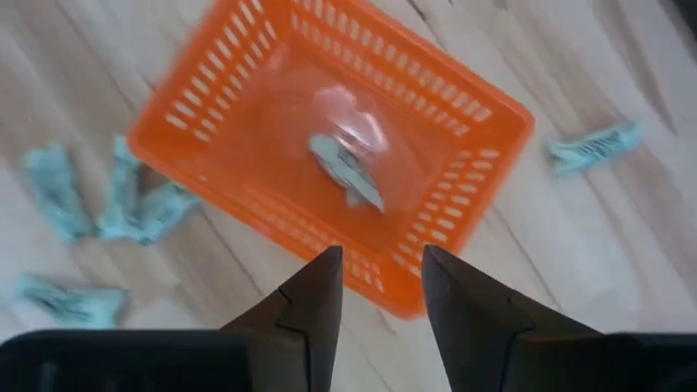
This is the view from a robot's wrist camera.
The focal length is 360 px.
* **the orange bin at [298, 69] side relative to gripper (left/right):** Left
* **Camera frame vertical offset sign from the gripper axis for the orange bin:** Up
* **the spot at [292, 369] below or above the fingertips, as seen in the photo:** Below
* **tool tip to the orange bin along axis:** 12.9 centimetres
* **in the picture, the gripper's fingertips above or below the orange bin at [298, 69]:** Below
